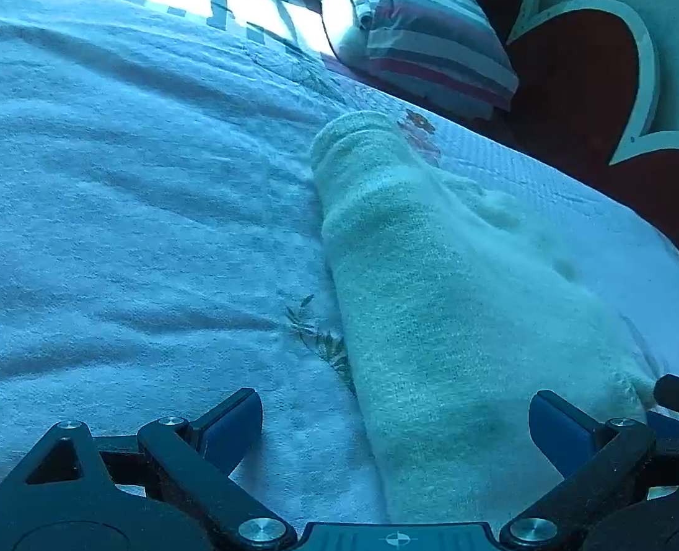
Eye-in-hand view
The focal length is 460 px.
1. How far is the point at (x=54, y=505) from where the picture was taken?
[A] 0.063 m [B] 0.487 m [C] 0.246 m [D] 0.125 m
A
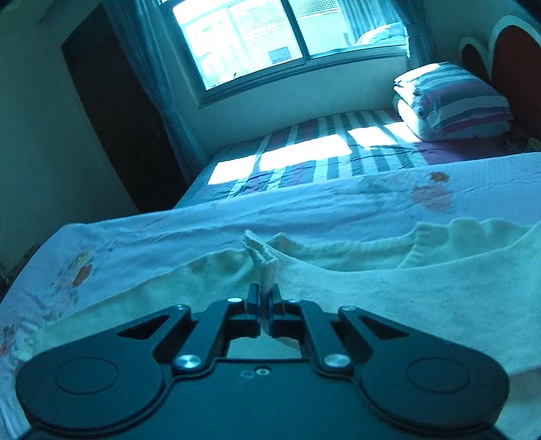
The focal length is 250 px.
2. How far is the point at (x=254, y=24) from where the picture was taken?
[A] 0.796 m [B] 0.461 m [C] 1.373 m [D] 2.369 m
C
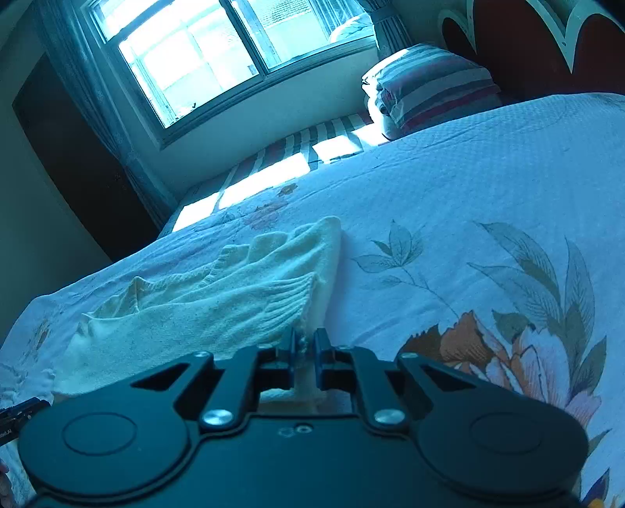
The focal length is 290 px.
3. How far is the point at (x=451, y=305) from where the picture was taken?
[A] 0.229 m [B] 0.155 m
B
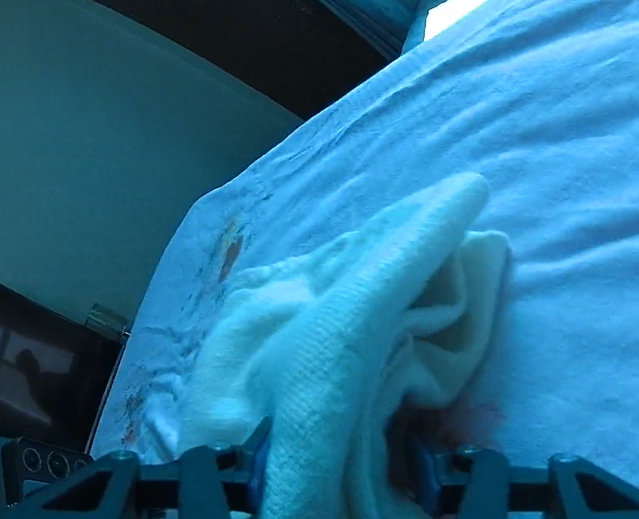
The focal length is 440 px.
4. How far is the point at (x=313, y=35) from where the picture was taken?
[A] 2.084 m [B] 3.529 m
A
